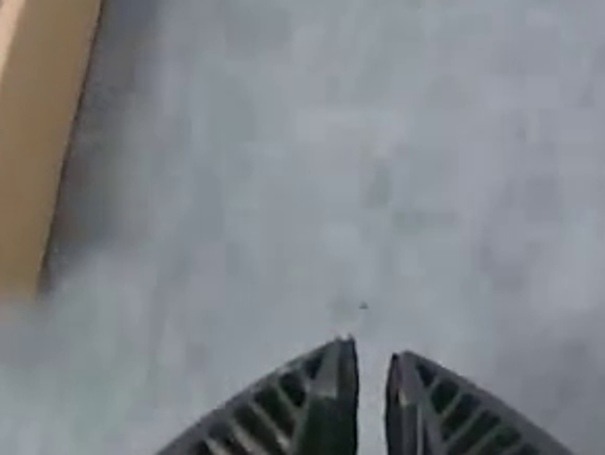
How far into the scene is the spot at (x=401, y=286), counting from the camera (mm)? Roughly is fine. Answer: 191 millimetres.
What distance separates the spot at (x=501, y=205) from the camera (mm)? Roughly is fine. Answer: 196 millimetres.
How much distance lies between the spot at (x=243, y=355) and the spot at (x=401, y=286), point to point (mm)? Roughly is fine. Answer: 34 millimetres.
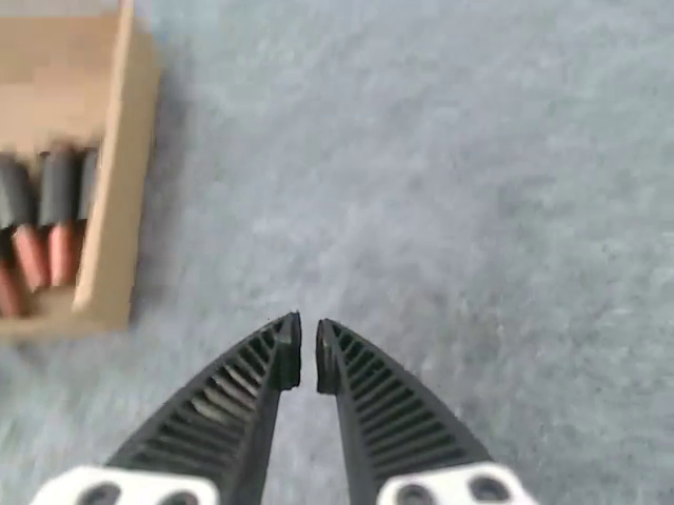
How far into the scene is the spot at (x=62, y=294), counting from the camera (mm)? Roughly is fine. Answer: 219 millimetres.
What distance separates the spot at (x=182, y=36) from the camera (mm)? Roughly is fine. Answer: 292 millimetres.
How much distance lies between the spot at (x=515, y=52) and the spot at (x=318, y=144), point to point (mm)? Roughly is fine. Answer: 129 millimetres.
